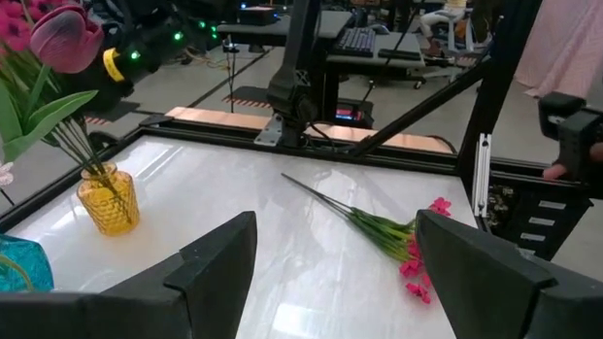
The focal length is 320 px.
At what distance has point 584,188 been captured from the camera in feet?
1.940

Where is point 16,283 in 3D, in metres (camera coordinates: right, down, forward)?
(-0.302, 0.121, 0.333)

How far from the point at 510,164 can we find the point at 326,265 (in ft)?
1.598

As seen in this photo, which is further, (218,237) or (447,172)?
(447,172)

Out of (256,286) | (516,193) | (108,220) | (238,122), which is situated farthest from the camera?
(238,122)

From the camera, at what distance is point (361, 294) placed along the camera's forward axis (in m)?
0.408

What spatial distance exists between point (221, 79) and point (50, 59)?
3718 mm

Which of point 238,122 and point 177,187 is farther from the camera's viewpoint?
point 238,122

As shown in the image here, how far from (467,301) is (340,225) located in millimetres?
446

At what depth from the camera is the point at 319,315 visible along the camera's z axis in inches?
15.08

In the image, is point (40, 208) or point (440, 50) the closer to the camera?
point (40, 208)

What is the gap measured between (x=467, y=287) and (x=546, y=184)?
68.8cm

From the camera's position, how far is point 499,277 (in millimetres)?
65

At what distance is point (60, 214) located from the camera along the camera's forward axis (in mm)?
528

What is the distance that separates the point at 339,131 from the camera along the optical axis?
0.794 m

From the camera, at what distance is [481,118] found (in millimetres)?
572

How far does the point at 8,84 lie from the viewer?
0.769ft

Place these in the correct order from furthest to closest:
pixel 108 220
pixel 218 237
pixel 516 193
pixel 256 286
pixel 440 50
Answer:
pixel 440 50, pixel 516 193, pixel 108 220, pixel 256 286, pixel 218 237

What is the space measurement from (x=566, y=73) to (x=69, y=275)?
14.097 feet

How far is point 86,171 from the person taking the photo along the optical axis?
17.75 inches

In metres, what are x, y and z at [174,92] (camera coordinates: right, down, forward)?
(-1.348, -0.812, 3.348)

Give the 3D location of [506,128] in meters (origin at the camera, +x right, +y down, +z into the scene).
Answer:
(1.909, -0.380, 2.890)

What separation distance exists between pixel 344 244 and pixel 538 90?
4094 millimetres
